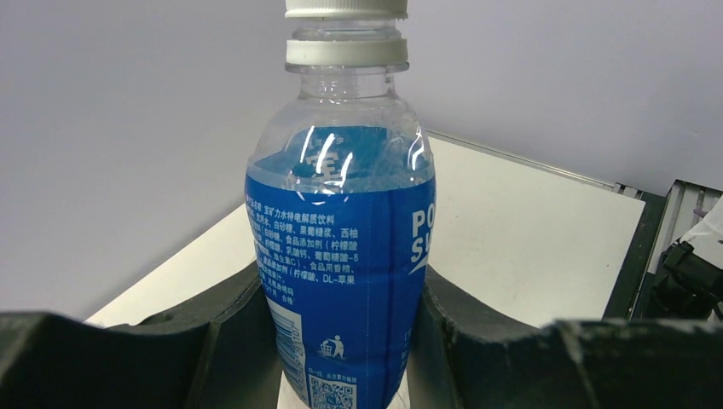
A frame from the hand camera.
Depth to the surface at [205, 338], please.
approx. 2.5 inches
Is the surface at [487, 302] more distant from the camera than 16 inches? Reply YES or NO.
YES
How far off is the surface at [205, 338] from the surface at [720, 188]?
approx. 36.7 inches
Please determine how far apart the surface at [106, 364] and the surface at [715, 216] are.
approx. 22.1 inches
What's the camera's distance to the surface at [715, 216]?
approx. 16.0 inches
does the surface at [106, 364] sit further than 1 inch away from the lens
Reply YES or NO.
YES
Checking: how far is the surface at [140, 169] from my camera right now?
approx. 24.9 inches
